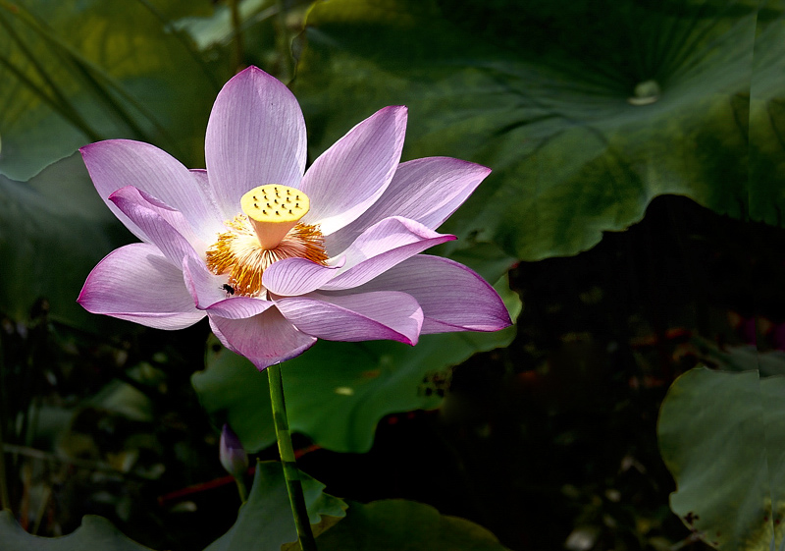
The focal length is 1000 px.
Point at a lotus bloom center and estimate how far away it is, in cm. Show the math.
Position in the image: (265, 237)
Edges: (217, 274), (309, 200)
Apparent size = √((309 - 217)² + (274 - 200)²) = 118 px
Physical size ≈ 5.9 cm
Distance = focal length × physical size / apparent size = 1000 × 5.9 / 118 = 50.0 cm
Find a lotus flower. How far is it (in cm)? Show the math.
Position in the image: (287, 232)
Edges: (108, 205), (494, 291)
Apparent size = √((494 - 108)² + (291 - 205)²) = 395 px
Physical size ≈ 19.1 cm
Distance = focal length × physical size / apparent size = 1000 × 19.1 / 395 = 48.4 cm
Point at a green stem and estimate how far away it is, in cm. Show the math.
Position in the image: (288, 460)
Edges: (271, 365), (308, 550)
Apparent size = √((308 - 271)² + (550 - 365)²) = 189 px
Physical size ≈ 9.4 cm
Distance = focal length × physical size / apparent size = 1000 × 9.4 / 189 = 49.7 cm
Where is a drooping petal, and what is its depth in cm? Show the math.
Position in the image: (445, 294)
Edges: (385, 272), (510, 321)
Apparent size = √((510 - 385)² + (321 - 272)²) = 134 px
Physical size ≈ 6.3 cm
Distance = focal length × physical size / apparent size = 1000 × 6.3 / 134 = 47.0 cm
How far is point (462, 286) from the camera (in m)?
0.467
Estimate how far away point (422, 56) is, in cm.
66.0
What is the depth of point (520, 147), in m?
0.615
